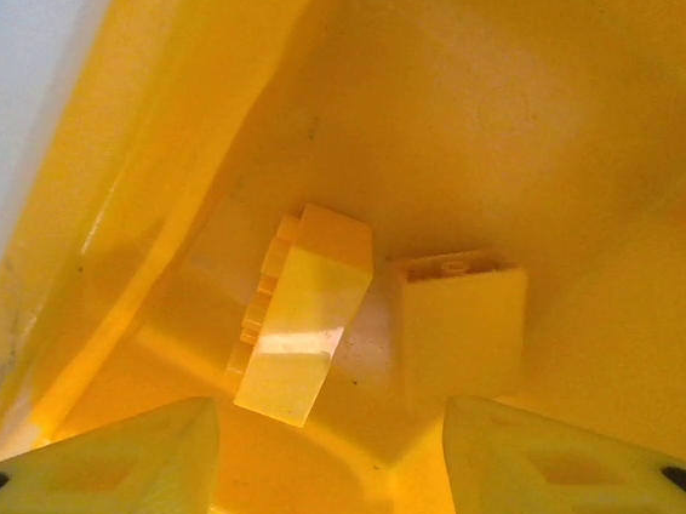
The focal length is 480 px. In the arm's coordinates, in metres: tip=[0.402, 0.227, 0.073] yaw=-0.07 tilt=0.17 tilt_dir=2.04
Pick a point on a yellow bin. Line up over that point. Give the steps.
Yellow bin: at (485, 95)
Where the gripper would land: (336, 359)
Gap right in the image ≈ 0.036 m
Gap up in the image ≈ 0.060 m
Image right, in the arm's axes = (cos(yaw), sin(yaw)) = (cos(-0.07), sin(-0.07)) = (0.998, -0.070)
Image up, in the arm's axes = (-sin(yaw), cos(yaw)) = (0.070, 0.998)
Move = gap right · image right + gap up · image up = 0.036 · (0.998, -0.070) + 0.060 · (0.070, 0.998) = (0.040, 0.057) m
New position = tip + move = (0.402, 0.227) + (0.040, 0.057) = (0.442, 0.284) m
Length of the move = √(0.040² + 0.057²) = 0.070 m
Already lined up (within 0.02 m)? 0.070 ≥ 0.02, so no
